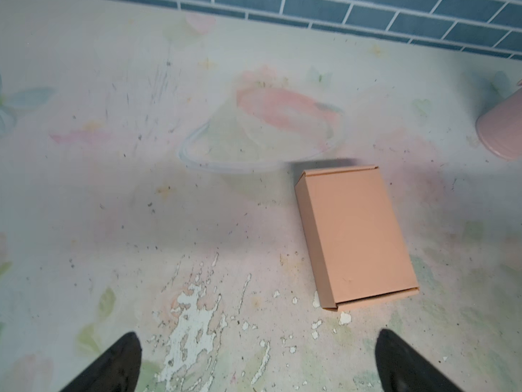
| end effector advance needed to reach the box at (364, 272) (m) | 0.15 |
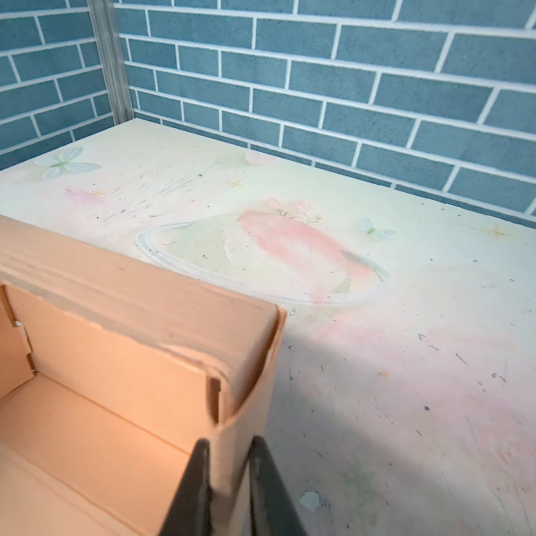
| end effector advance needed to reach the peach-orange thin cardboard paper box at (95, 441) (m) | 0.06 |
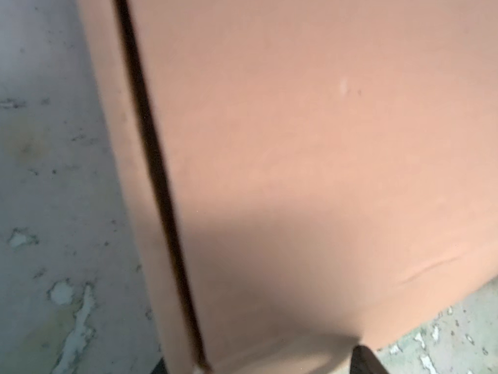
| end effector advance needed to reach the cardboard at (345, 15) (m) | 0.02 |
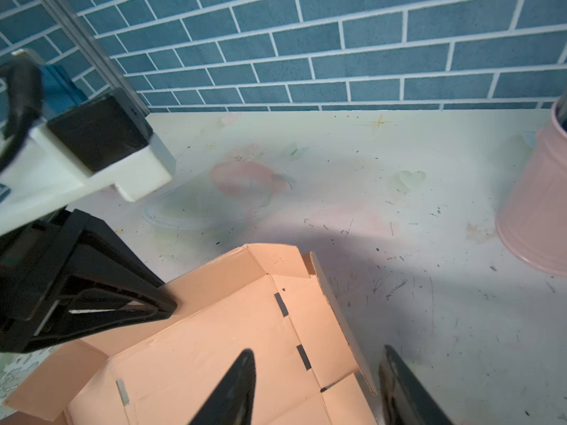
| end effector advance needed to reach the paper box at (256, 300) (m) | 0.10 |
